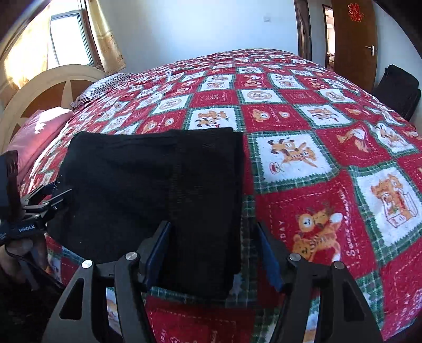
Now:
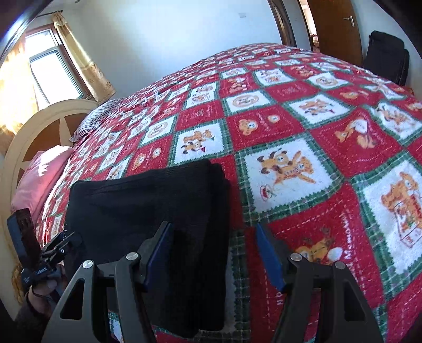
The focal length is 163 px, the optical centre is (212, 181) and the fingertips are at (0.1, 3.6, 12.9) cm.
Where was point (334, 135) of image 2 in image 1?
[335, 137]
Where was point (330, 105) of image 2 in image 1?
[335, 114]
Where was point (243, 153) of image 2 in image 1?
[255, 135]
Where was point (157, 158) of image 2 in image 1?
[169, 126]
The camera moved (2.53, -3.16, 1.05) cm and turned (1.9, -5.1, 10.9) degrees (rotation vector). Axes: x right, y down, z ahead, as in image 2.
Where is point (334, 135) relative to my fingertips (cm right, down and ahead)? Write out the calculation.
Match in image 1: (335, 137)
Lens distortion: too large to triangulate
Depth ≈ 13.7 cm
Right of the camera ≈ 13.5 cm
Down from the camera ≈ -5.1 cm
From the fingertips = (right, down, depth) - fingertips = (13.5, -5.1, 13.7) - (0.1, 3.6, 12.9) = (13.4, -8.7, 0.8) cm
Between the fingers? no
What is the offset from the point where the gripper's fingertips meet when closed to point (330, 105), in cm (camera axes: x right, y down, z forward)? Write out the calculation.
Match in image 1: (335, 114)
Lens distortion: too large to triangulate
Depth ≈ 17.6 cm
Right of the camera ≈ 17.8 cm
Down from the camera ≈ -11.5 cm
From the fingertips = (right, down, depth) - fingertips = (17.8, -11.5, 17.6) - (0.1, 3.6, 12.9) = (17.7, -15.1, 4.7) cm
Between the fingers? no
